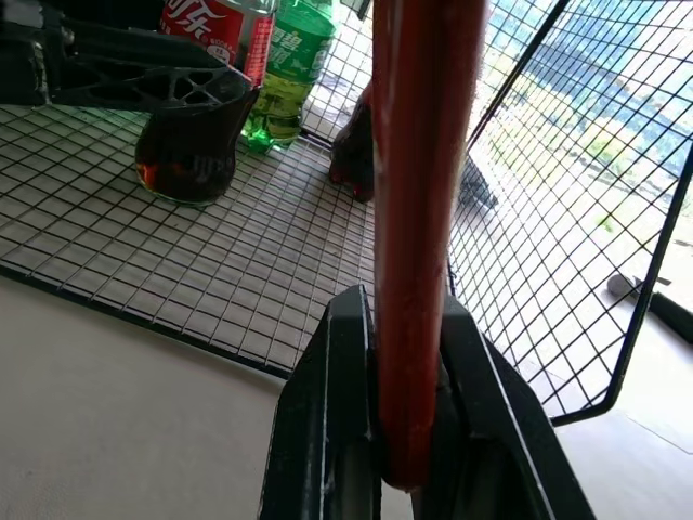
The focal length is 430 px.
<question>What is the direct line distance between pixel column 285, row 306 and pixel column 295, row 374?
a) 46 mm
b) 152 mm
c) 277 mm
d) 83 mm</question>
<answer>b)</answer>
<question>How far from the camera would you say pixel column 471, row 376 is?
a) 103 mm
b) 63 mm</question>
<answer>b)</answer>
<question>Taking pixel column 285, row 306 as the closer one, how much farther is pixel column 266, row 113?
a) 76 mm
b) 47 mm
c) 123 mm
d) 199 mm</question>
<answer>a)</answer>
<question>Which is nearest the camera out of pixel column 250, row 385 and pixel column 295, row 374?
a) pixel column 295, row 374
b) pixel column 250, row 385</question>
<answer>a)</answer>
